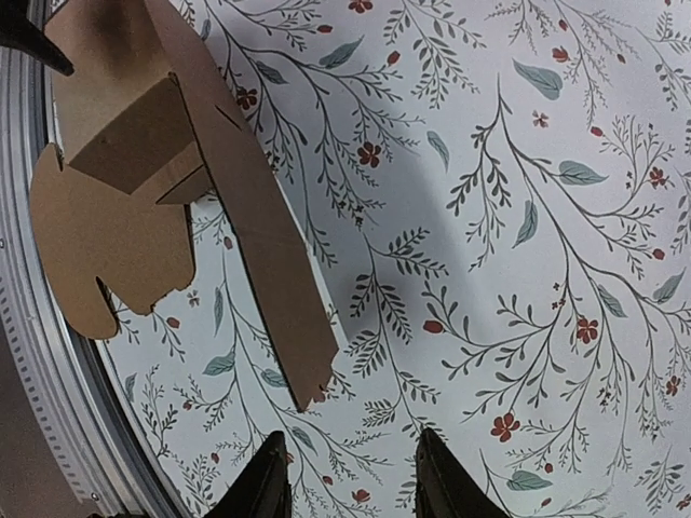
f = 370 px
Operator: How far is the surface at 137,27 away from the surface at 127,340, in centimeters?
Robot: It's about 21.5 cm.
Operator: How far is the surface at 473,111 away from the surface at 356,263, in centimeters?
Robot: It's about 10.9 cm.
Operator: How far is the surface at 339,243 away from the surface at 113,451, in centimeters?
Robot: It's about 27.5 cm.
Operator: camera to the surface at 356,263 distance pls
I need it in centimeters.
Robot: 20.4 cm, roughly.
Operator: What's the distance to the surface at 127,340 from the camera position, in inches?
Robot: The surface at 127,340 sits about 9.4 in away.
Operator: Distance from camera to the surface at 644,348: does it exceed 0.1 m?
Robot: Yes.
